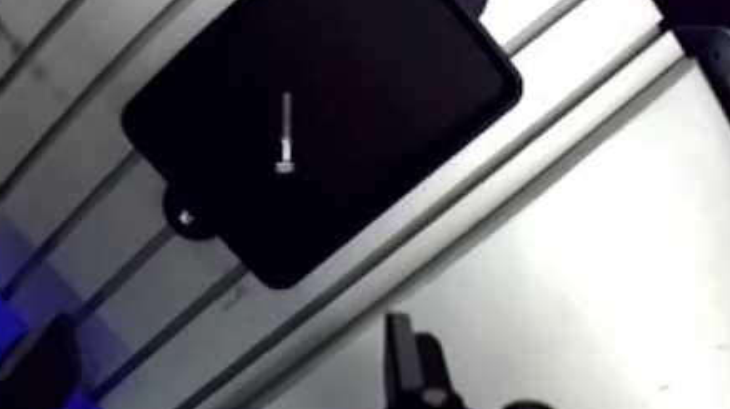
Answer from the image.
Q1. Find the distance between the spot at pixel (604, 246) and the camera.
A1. Somewhere near 40.0 centimeters.

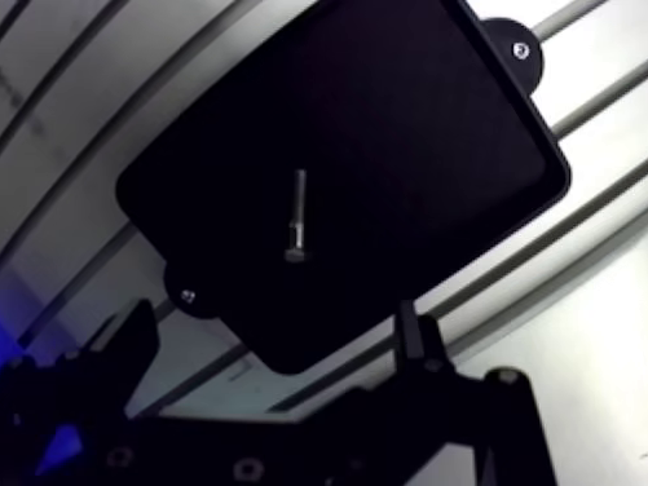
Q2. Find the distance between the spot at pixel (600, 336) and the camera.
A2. Somewhere near 27.1 centimeters.

